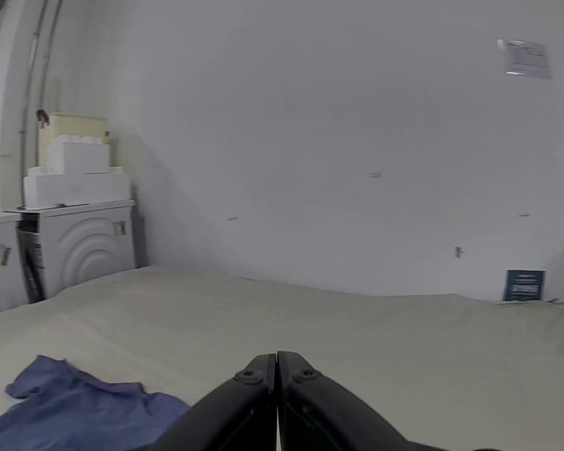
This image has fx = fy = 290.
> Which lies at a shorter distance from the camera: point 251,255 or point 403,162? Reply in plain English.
Point 403,162, by the look of it.
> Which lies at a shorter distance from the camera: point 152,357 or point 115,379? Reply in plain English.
Point 115,379, by the look of it.
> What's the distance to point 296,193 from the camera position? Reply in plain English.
I'd say 123.4cm.
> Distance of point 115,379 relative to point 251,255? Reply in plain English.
They're about 88.2cm apart.
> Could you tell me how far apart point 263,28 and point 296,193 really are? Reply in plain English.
I get 80.9cm.
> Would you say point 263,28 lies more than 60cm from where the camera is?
yes
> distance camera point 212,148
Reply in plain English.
It's about 136.9cm away.
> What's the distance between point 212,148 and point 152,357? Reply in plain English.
Just about 101.7cm.
